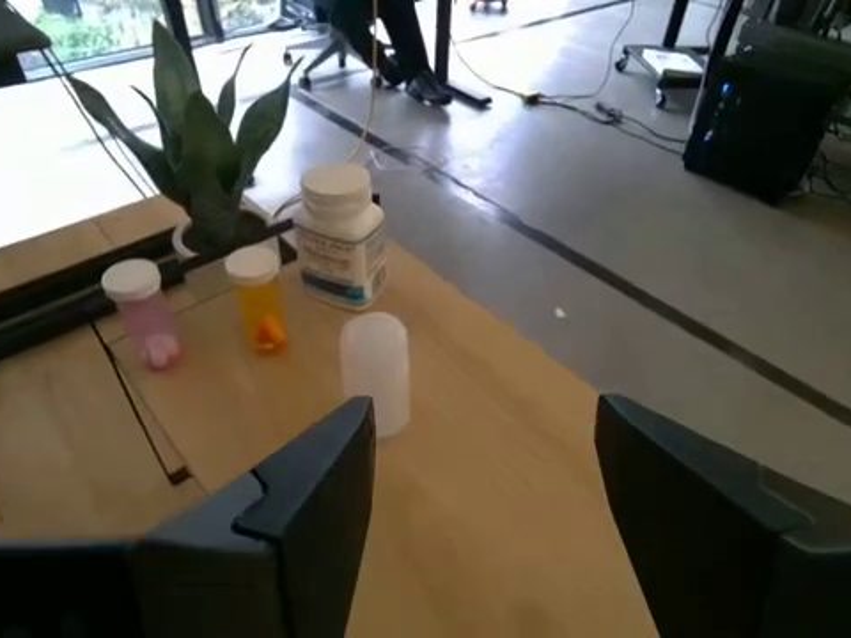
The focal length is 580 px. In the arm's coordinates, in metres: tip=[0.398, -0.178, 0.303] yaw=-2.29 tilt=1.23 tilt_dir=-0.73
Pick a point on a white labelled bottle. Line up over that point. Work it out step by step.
White labelled bottle: at (341, 238)
Spot straight below the gripper: below the picture
Gap right in the picture ≈ -0.066 m
Gap up in the picture ≈ 0.212 m
Picture right, in the arm's axes = (cos(yaw), sin(yaw)) = (cos(-2.29), sin(-2.29)) = (-0.659, -0.752)
Picture up, in the arm's axes = (-sin(yaw), cos(yaw)) = (0.752, -0.659)
Move = gap right * picture right + gap up * picture up = -0.066 * (-0.659, -0.752) + 0.212 * (0.752, -0.659) = (0.203, -0.090) m
Goal = tip + move = (0.398, -0.178) + (0.203, -0.090) = (0.601, -0.268) m
Length of the move = sqrt(0.203^2 + (-0.090)^2) = 0.222 m
Lined up before the move (within 0.02 m)? 0.222 >= 0.02, so no
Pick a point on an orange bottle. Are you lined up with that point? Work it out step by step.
Orange bottle: at (259, 303)
Spot straight below the gripper: below the picture
Gap right in the picture ≈ -0.107 m
Gap up in the picture ≈ 0.174 m
Picture right, in the arm's axes = (cos(yaw), sin(yaw)) = (cos(-2.29), sin(-2.29)) = (-0.659, -0.752)
Picture up, in the arm's axes = (-sin(yaw), cos(yaw)) = (0.752, -0.659)
Move = gap right * picture right + gap up * picture up = -0.107 * (-0.659, -0.752) + 0.174 * (0.752, -0.659) = (0.201, -0.034) m
Goal = tip + move = (0.398, -0.178) + (0.201, -0.034) = (0.599, -0.212) m
Length of the move = sqrt(0.201^2 + (-0.034)^2) = 0.204 m
Lined up (within 0.02 m)? 0.204 >= 0.02, so no
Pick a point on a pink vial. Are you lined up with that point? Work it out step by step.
Pink vial: at (139, 311)
Spot straight below the gripper: below the picture
Gap right in the picture ≈ -0.164 m
Gap up in the picture ≈ 0.155 m
Picture right, in the arm's axes = (cos(yaw), sin(yaw)) = (cos(-2.29), sin(-2.29)) = (-0.659, -0.752)
Picture up, in the arm's axes = (-sin(yaw), cos(yaw)) = (0.752, -0.659)
Move = gap right * picture right + gap up * picture up = -0.164 * (-0.659, -0.752) + 0.155 * (0.752, -0.659) = (0.225, 0.021) m
Goal = tip + move = (0.398, -0.178) + (0.225, 0.021) = (0.623, -0.157) m
Length of the move = sqrt(0.225^2 + 0.021^2) = 0.226 m
Lined up (within 0.02 m)? 0.226 >= 0.02, so no
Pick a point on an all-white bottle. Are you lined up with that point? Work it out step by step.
All-white bottle: at (376, 369)
Spot straight below the gripper: below the picture
Gap right in the picture ≈ -0.038 m
Gap up in the picture ≈ 0.117 m
Picture right, in the arm's axes = (cos(yaw), sin(yaw)) = (cos(-2.29), sin(-2.29)) = (-0.659, -0.752)
Picture up, in the arm's axes = (-sin(yaw), cos(yaw)) = (0.752, -0.659)
Move = gap right * picture right + gap up * picture up = -0.038 * (-0.659, -0.752) + 0.117 * (0.752, -0.659) = (0.113, -0.049) m
Goal = tip + move = (0.398, -0.178) + (0.113, -0.049) = (0.511, -0.227) m
Length of the move = sqrt(0.113^2 + (-0.049)^2) = 0.123 m
Lined up (within 0.02 m)? 0.123 >= 0.02, so no
